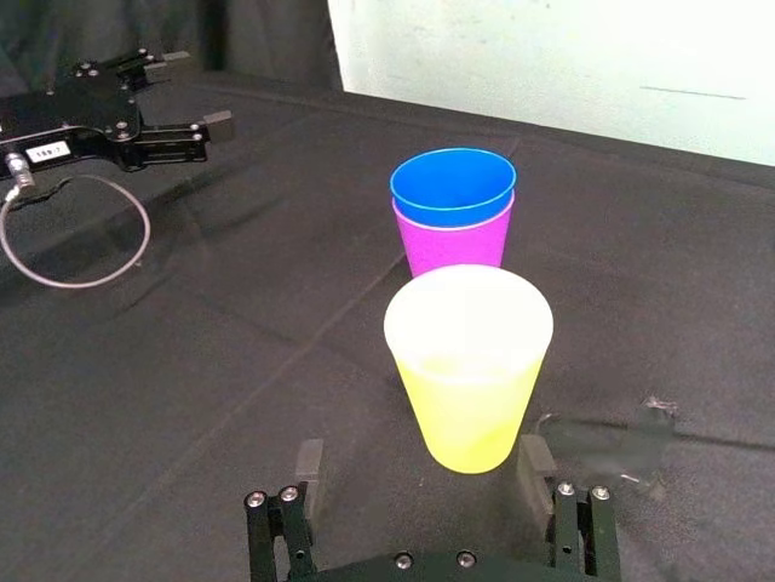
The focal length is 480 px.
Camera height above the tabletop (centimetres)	21.5
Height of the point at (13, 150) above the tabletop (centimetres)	11.7
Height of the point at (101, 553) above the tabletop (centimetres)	0.0
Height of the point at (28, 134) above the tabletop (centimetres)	12.2
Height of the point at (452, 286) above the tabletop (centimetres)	7.8
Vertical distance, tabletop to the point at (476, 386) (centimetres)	7.9
